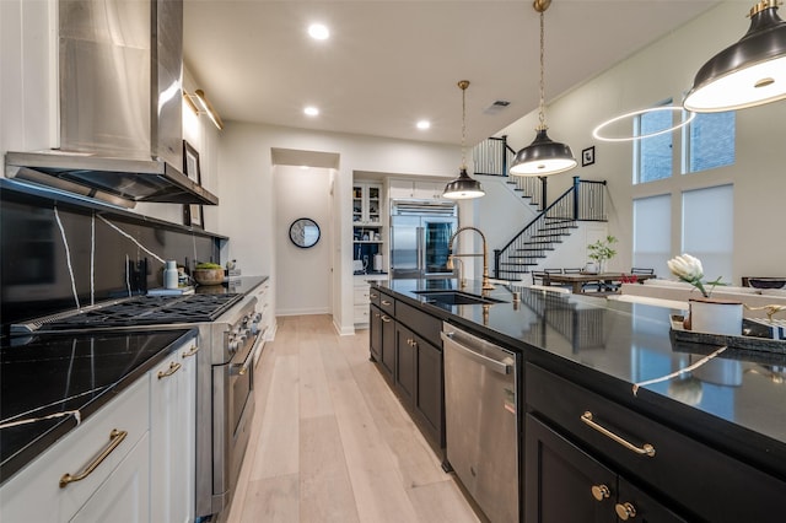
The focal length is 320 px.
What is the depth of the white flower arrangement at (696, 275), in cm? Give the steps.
Opposite edges: (669, 259), (710, 293)
True span ≈ 17.8 cm
Span in the image = √((710 − 669)² + (293 − 259)²) = 53 px
Distance = focal length × true span ÷ span in the image = 320 × 17.8 ÷ 53 = 107.5 cm
